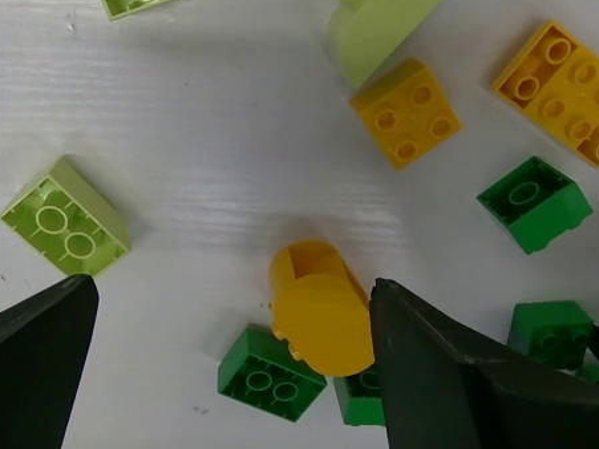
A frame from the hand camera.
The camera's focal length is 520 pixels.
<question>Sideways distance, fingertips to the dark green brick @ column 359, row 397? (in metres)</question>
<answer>0.063 m to the right</answer>
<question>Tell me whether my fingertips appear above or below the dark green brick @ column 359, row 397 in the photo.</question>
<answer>Above</answer>
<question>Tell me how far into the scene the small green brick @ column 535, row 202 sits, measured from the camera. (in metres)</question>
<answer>About 0.221 m</answer>
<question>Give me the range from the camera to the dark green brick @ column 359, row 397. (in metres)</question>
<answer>About 0.261 m</answer>
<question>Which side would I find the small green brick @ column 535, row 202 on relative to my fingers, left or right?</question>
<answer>Right</answer>
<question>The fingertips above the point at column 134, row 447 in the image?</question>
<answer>Yes</answer>
